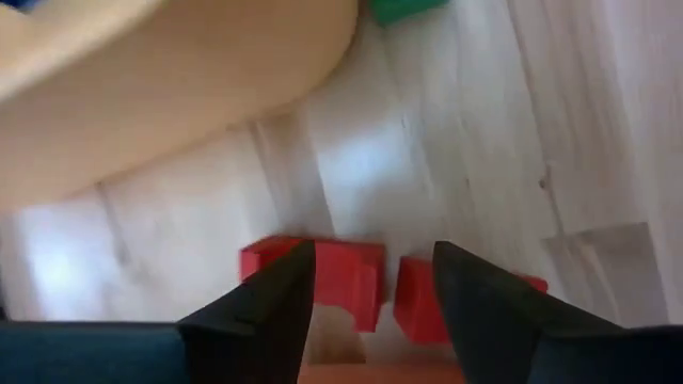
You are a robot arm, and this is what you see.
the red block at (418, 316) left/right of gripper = right
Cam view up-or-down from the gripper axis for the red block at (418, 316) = down
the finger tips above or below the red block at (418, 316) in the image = above
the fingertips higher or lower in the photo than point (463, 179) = lower
